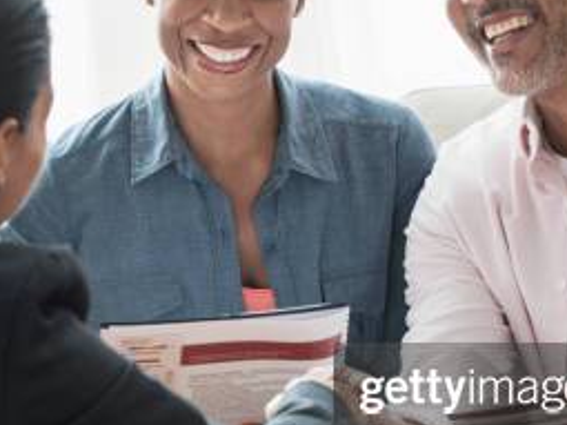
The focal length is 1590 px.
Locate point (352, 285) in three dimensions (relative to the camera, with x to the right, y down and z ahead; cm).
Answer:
(9, 9, 203)

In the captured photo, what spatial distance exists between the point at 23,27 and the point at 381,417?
1.97ft

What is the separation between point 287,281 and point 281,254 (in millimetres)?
35

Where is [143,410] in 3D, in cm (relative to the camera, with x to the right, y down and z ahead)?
(-9, 13, 107)

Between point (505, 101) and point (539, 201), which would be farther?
point (505, 101)

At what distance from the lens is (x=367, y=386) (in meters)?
1.56

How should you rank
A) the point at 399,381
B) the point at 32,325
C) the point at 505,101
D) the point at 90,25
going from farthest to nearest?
the point at 90,25 → the point at 505,101 → the point at 399,381 → the point at 32,325

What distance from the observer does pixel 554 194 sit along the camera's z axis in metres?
1.86

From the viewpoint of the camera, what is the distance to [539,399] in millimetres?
1788

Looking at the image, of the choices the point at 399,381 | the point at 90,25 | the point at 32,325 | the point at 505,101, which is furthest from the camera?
the point at 90,25

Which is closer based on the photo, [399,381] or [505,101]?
[399,381]

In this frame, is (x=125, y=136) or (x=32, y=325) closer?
(x=32, y=325)

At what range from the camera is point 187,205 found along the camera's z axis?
6.64 ft

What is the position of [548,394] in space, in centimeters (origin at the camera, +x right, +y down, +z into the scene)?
(29, 20, 176)

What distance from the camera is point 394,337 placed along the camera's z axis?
80.6 inches

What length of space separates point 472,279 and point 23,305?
94cm

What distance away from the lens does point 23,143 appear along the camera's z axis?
118 centimetres

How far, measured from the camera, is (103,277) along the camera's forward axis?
2019 millimetres

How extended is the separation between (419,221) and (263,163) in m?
0.23

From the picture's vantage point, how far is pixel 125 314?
2.03m

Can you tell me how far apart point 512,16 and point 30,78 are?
2.77 feet

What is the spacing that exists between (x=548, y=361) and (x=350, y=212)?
1.13 feet

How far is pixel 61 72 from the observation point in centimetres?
315
